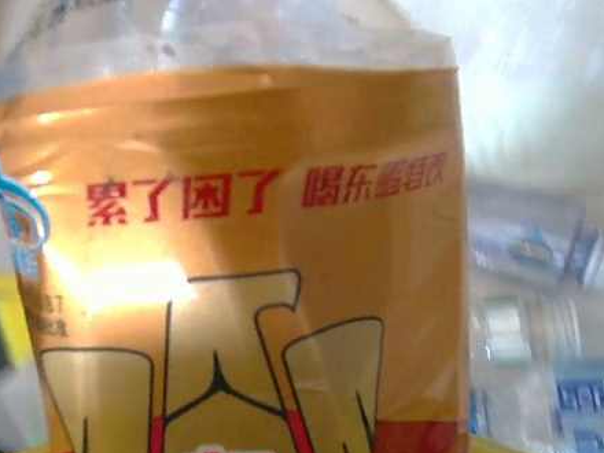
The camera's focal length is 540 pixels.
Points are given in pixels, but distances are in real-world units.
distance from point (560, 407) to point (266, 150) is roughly 0.296 metres
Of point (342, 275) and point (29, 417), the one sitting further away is point (29, 417).
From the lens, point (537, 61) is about 0.391 metres away.
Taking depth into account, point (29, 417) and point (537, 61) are 0.535 metres apart.
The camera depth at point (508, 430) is 0.313 metres.
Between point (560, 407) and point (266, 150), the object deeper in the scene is point (560, 407).
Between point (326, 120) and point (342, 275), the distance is 0.017 metres.
